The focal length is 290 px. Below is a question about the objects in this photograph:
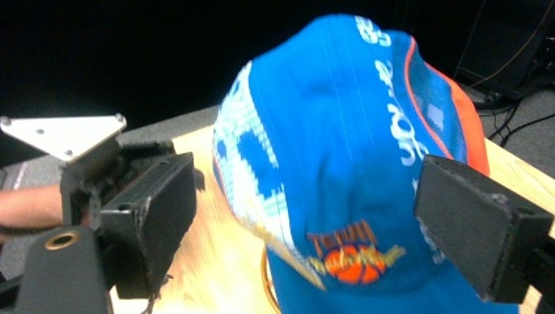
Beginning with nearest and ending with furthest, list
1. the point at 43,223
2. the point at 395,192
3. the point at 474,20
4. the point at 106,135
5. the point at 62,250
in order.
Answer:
1. the point at 62,250
2. the point at 395,192
3. the point at 106,135
4. the point at 43,223
5. the point at 474,20

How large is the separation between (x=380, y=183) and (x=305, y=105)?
0.170ft

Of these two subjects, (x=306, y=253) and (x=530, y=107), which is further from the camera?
(x=530, y=107)

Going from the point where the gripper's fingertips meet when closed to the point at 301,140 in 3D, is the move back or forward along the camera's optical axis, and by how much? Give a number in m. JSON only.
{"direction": "forward", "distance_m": 0.028}

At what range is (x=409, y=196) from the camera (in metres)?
0.128

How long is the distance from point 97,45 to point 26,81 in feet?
0.939

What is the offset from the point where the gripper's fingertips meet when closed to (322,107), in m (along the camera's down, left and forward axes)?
(-0.030, -0.013, 0.026)

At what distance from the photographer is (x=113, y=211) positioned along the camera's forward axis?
6.2cm

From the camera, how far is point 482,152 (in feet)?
0.532

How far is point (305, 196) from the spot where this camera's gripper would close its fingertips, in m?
0.031

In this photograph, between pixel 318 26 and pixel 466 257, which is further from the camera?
pixel 318 26

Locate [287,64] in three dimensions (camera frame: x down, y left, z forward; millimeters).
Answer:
(-49, -5, 150)

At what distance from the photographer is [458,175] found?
76 millimetres

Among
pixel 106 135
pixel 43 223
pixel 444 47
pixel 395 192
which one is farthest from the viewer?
pixel 444 47

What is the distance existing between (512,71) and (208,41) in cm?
132.0

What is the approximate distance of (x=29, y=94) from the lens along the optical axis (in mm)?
1061

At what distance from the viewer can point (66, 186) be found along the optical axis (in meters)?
0.281

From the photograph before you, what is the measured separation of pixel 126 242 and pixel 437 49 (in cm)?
158.5

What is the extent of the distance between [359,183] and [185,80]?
4.216ft

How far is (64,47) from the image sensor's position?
101.1 cm

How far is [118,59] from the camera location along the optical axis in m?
1.107

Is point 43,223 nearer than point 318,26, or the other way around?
point 318,26

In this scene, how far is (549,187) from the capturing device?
0.362 metres

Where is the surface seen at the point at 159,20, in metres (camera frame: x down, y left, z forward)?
(-0.520, 0.449, 1.078)

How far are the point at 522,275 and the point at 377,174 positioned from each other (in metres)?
0.067

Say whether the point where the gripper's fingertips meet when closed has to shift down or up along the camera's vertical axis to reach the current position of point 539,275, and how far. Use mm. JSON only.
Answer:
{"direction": "down", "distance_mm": 19}

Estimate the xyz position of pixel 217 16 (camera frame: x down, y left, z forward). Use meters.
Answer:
(-0.573, 0.241, 1.156)
